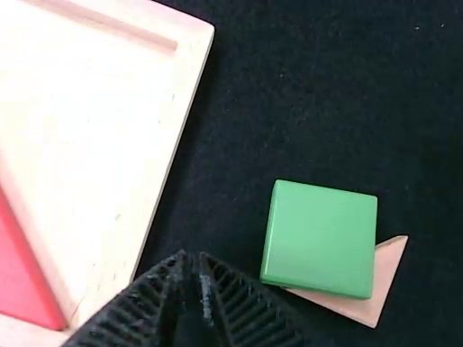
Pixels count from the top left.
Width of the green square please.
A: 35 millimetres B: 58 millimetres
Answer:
A
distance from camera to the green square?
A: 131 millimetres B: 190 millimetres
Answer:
A
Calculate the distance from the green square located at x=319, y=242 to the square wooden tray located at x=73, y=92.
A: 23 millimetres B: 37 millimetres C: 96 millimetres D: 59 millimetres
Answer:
C
